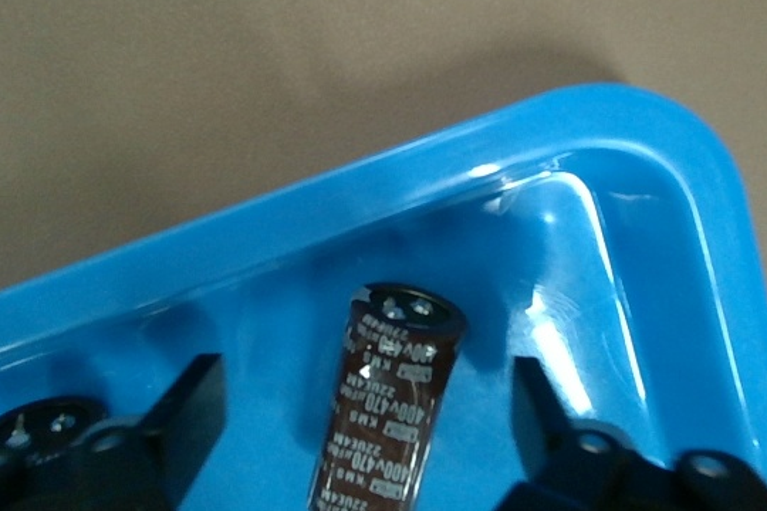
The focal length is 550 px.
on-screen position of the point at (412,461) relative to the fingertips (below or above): below
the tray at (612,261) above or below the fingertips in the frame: above
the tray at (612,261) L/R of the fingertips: right
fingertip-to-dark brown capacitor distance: 1.6 inches
